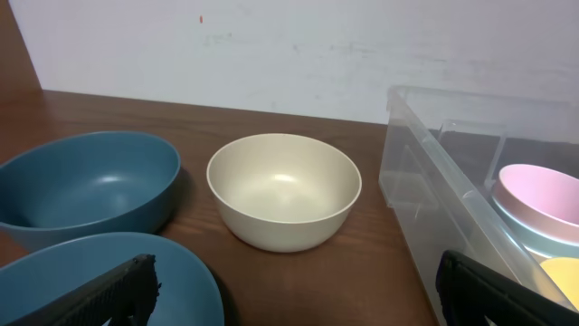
- If the image were mistakenly rotated a full 360 degrees, which side of centre would the pink cup land on, right or left?
- Right
- To bring the blue dish at x=85, y=186 to the middle of the view, should the viewport pan left or right?
- Left
- Is the gripper's horizontal pixel coordinate smaller or larger than the pink cup's, when x is measured from the left edge of the camera image?
- Smaller
